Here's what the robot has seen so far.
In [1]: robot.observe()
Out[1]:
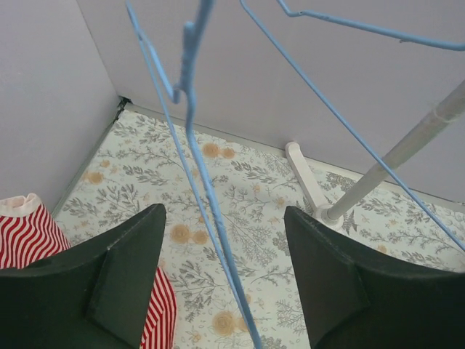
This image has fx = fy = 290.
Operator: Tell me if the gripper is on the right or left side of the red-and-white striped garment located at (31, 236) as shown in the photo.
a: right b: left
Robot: a: right
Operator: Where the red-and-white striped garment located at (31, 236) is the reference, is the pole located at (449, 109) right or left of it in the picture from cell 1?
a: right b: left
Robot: a: right
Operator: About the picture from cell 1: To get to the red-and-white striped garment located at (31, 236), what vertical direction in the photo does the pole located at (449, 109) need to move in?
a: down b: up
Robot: a: down
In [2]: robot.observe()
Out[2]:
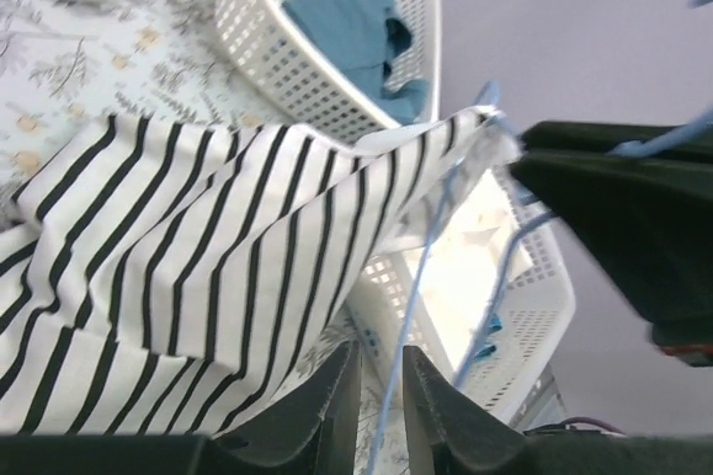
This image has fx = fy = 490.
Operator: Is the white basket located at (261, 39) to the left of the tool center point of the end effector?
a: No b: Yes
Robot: b: Yes
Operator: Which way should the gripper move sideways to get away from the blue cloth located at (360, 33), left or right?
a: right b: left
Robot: a: right
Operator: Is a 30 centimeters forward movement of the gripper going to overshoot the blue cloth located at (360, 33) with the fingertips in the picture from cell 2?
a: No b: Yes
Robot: a: No
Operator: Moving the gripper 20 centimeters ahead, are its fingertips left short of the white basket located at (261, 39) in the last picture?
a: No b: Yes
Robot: b: Yes
